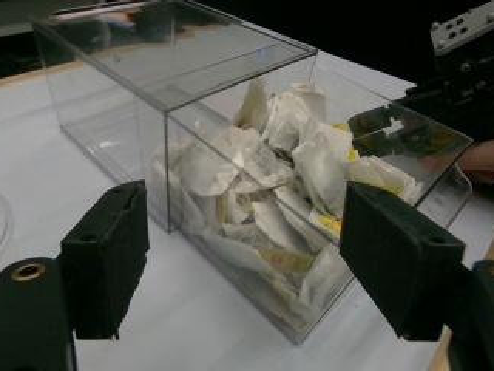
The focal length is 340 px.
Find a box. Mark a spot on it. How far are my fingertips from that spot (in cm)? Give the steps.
Where the fingertips would meet: at (241, 208), depth ~ 11.4 cm
Box: at (203, 105), depth ~ 21.5 cm
Ahead = object depth - fingertip depth = 21.5 - 11.4 = 10.1 cm
Right of the fingertips ~ -1.6 cm
Down from the fingertips ~ -5.9 cm
Straight-line distance = sqrt(ahead**2 + right**2 + down**2) = sqrt(10.1**2 + (-1.6)**2 + (-5.9)**2) = 11.8 cm
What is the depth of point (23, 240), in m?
0.250
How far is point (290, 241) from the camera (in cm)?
18.6
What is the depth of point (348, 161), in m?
0.245
